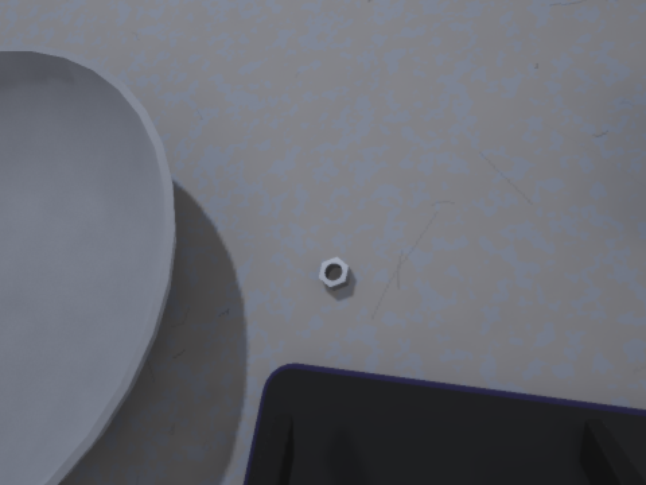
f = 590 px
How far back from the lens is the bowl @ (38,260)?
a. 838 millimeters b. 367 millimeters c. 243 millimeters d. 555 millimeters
c

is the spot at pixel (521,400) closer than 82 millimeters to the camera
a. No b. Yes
a

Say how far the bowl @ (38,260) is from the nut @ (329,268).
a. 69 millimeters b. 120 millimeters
b

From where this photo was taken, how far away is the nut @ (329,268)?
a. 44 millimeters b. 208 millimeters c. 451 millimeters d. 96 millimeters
b

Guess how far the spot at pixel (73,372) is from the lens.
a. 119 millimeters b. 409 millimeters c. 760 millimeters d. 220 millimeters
d

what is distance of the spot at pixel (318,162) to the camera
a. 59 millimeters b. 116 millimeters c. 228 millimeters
c

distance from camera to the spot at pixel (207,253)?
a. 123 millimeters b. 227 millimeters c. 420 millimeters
b

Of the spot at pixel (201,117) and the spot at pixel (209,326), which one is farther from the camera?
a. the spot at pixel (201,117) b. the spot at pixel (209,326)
a

